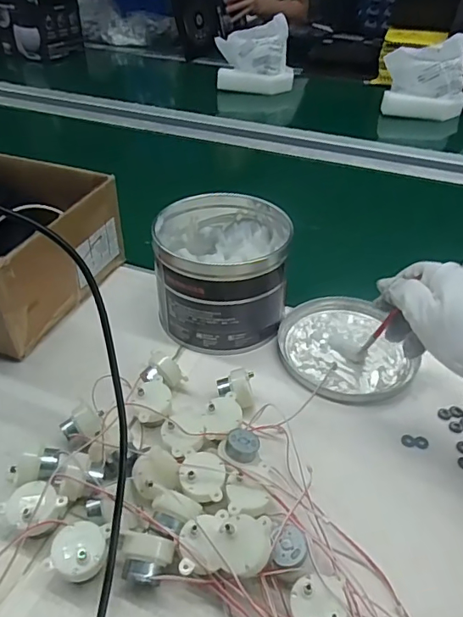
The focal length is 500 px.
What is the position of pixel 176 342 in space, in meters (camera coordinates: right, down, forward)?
(-0.053, 0.033, 0.479)

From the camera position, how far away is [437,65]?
0.932 metres

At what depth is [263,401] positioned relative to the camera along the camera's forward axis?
0.430 meters

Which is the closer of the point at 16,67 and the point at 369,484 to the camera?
the point at 369,484

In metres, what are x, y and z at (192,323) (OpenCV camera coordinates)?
(-0.035, 0.013, 0.451)

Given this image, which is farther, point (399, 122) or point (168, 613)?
point (399, 122)

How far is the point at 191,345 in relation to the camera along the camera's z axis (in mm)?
469

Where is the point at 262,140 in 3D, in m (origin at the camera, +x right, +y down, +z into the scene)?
(0.056, -0.303, 0.892)

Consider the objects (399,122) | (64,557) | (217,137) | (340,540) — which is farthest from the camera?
(399,122)

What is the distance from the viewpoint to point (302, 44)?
1263mm

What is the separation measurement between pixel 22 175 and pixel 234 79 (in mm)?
694

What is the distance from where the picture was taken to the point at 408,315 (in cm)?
34.8

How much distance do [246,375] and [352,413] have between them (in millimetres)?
94

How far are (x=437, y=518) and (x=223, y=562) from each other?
0.159 m

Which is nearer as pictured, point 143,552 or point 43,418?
point 143,552

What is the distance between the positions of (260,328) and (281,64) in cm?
83.5

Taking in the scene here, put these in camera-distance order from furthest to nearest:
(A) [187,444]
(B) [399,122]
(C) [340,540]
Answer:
(B) [399,122] → (A) [187,444] → (C) [340,540]

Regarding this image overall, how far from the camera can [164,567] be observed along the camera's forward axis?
30.4 centimetres

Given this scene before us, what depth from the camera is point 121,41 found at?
139.4 centimetres

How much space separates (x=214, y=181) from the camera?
1.731m

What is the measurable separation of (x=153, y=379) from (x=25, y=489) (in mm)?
124

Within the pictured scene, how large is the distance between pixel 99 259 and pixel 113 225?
41mm

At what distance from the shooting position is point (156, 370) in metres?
0.415
